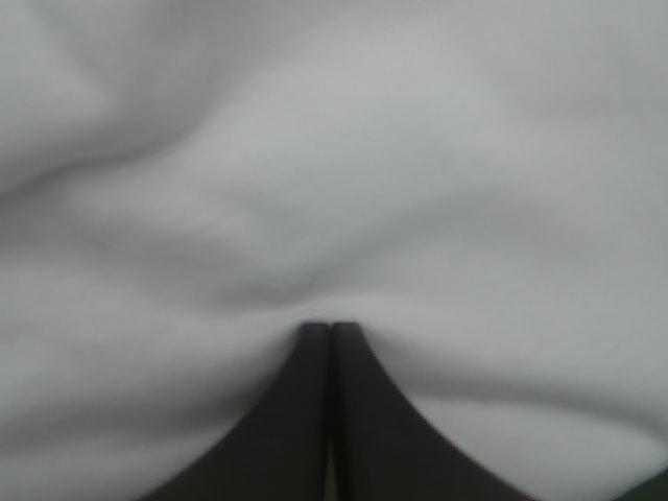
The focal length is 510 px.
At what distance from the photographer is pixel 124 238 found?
0.376ft

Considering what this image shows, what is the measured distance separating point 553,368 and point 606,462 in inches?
1.30

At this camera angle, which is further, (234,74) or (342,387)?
(234,74)

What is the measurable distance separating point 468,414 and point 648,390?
0.157 feet

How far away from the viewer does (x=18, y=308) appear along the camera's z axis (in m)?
0.11

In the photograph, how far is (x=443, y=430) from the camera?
0.13 metres

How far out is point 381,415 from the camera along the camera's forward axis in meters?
0.08

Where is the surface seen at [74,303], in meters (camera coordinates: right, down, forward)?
(-0.057, 0.017, 0.116)

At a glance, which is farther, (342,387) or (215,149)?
(215,149)

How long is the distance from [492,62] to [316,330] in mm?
77

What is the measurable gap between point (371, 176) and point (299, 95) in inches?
0.99

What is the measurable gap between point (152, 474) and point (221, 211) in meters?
0.07

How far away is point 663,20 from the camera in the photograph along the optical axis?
0.428 feet

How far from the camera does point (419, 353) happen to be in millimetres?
125

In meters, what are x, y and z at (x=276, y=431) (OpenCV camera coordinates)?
(-0.008, 0.030, 0.075)

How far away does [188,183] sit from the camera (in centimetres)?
11.5

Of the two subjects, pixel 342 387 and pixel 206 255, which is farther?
pixel 206 255

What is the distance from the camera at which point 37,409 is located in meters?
0.11

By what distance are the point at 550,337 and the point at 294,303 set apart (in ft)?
0.21

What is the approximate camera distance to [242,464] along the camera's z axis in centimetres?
6.6

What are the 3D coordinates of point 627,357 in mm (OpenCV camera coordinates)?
(77, 34, 135)
